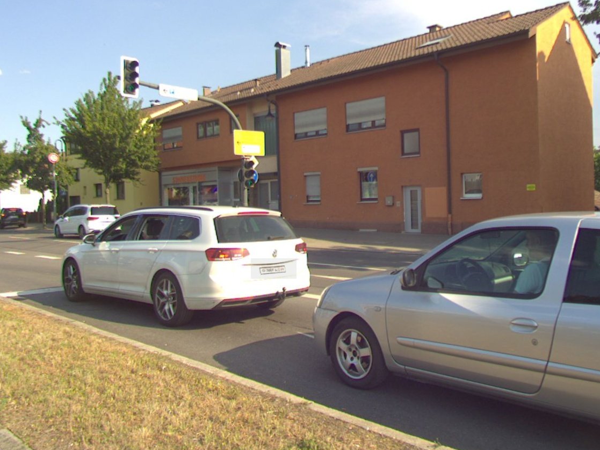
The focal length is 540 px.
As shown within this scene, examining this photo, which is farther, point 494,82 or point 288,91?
point 288,91

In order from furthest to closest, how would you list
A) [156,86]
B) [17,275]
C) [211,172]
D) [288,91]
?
[211,172] > [288,91] > [156,86] > [17,275]

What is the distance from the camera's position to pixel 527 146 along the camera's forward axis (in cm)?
1821

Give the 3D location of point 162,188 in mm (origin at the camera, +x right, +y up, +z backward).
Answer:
(-9118, 2425, -36438)

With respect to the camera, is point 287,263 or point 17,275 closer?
point 287,263

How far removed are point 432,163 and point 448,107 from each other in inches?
87.3

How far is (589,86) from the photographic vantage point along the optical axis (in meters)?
21.5

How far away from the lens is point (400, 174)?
874 inches

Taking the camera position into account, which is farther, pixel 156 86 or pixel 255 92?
pixel 255 92

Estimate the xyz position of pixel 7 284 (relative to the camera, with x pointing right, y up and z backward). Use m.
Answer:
(-5.84, -1.14, -11.22)

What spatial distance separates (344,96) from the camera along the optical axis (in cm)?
2420

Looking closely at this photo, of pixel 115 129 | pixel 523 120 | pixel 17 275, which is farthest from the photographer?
pixel 115 129

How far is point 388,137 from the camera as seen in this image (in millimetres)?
22532

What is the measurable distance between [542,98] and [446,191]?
486 cm

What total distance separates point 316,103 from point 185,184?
40.2ft

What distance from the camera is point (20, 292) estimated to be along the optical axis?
33.2 ft

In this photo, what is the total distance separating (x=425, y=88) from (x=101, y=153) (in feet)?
62.2

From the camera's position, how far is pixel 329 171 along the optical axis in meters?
25.1

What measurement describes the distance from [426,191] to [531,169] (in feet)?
14.3

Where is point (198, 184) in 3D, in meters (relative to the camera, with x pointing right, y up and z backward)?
(-6.19, 2.45, -33.45)

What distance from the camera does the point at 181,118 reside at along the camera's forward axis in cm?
3308

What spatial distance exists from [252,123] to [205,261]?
23.9m

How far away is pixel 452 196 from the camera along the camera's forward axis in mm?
20463
